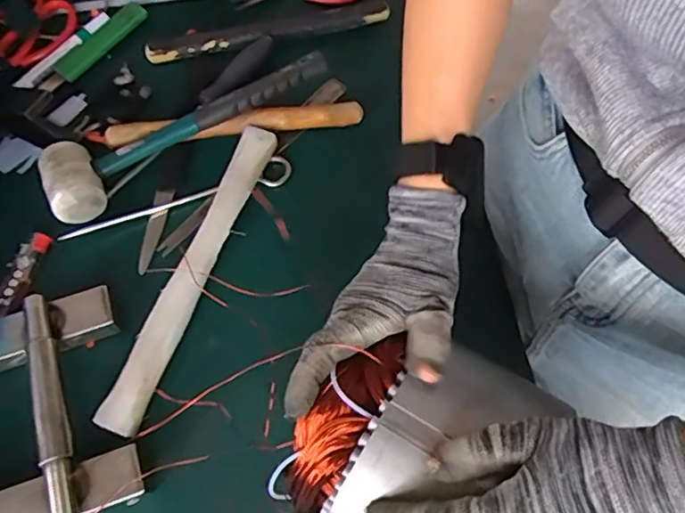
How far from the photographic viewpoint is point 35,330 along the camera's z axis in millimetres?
461

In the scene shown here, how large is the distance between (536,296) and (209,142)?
1.097ft

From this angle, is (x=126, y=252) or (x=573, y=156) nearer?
(x=573, y=156)

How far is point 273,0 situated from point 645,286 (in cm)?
50.4

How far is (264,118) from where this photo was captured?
56.4cm

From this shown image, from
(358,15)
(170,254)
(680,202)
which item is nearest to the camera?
(680,202)

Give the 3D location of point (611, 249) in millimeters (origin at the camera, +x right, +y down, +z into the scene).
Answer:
(166, -4, 357)

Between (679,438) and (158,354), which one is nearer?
(679,438)

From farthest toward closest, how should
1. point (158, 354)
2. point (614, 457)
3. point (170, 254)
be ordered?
point (170, 254) > point (158, 354) > point (614, 457)

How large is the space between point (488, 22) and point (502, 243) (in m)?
0.211

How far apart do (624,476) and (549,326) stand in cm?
21.7

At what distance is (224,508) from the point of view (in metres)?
0.451

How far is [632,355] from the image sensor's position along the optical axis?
1.392 ft

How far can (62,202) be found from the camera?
50.3 cm

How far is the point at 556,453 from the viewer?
28.9 cm

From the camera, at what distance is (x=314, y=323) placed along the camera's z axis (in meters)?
0.540

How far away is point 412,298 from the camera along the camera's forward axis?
360 millimetres

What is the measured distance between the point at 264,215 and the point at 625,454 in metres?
0.354

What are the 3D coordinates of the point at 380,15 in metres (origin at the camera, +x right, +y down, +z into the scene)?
(0.041, -0.262, 0.631)

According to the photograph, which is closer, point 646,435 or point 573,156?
point 646,435

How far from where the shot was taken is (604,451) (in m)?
0.291

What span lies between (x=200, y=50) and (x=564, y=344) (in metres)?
0.468

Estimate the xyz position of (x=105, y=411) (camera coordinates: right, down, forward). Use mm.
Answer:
(-186, 122, 455)
